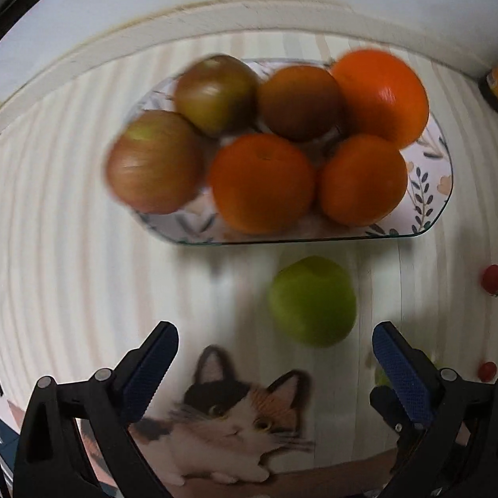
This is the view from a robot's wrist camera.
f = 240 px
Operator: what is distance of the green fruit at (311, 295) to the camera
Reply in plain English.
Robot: Looking through the camera, the green fruit at (311, 295) is about 13.0 cm away.
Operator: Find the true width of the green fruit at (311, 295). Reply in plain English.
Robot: The physical width of the green fruit at (311, 295) comes out to 4.9 cm.
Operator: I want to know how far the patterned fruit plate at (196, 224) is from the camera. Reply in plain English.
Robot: The patterned fruit plate at (196, 224) sits 15.7 cm from the camera.
